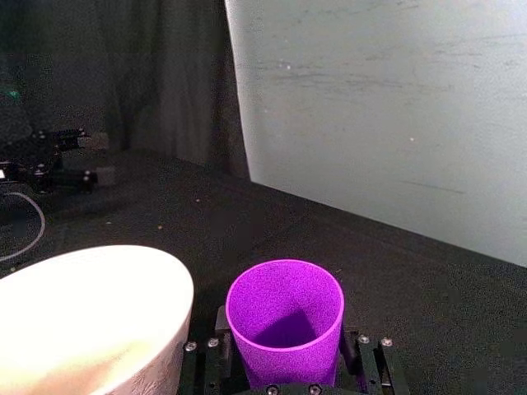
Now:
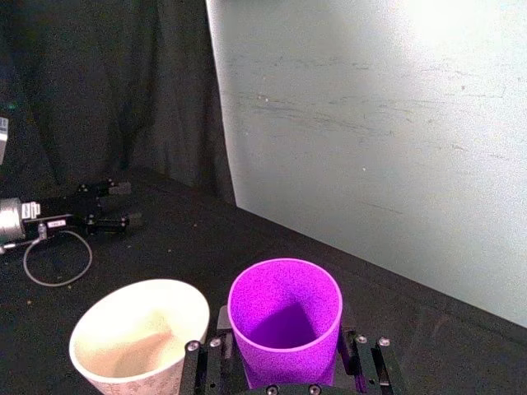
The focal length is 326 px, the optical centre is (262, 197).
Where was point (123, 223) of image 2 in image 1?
[86, 177]
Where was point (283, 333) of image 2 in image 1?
moved
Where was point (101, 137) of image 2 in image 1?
[98, 112]
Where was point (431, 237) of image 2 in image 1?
[506, 222]
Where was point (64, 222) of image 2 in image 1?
[3, 174]
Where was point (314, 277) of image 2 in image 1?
moved
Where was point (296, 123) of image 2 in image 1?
[324, 90]
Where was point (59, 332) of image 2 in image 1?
out of view
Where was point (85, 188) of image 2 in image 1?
[42, 135]
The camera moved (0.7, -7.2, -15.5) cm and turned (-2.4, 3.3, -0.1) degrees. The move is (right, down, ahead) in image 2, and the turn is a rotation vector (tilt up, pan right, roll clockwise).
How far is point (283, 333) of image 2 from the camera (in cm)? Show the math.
Match in image 1: it moved, so can't triangulate
Estimated depth: about 17.3 cm
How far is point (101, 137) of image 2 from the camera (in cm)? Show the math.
Match in image 1: (98, 112)
Lens distortion: small
Corrected for the turn = (98, 112) rotated by (2.4, -3.3, 0.1) degrees = (72, 94)
Shift in y = 94 - 137 = -43 px
Pixels from centre = 94 - 197 = -103 px
Depth = (focal length * move down - pixels from centre * move ahead) / shift = (326 * (-7.2) - (-103) * (-15.5)) / (-43) = (-2347.2 - 1596.5) / (-43) = -3943.7 / (-43) = 91.7 cm
